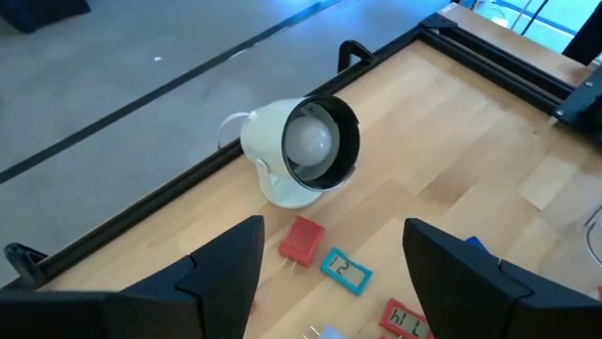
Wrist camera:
1. Is it the case that the spot at pixel (340, 278) is closer to the camera than the spot at pixel (125, 8)? (Y/N)
Y
2. Would the spot at pixel (335, 45) be more than 1.1 meters from the camera in this shot? (Y/N)
Y
3. distance camera the spot at pixel (496, 127)
(in meters)
About 0.57 meters
4. What's the z-distance of the spot at pixel (318, 234) from the camera (meters)?
About 0.44 meters
5. Q: distance between the spot at pixel (357, 15) and the spot at pixel (496, 127) (meters)?
About 1.96 meters
6. i need the depth for the spot at pixel (357, 15)
(in meters)
About 2.25 meters
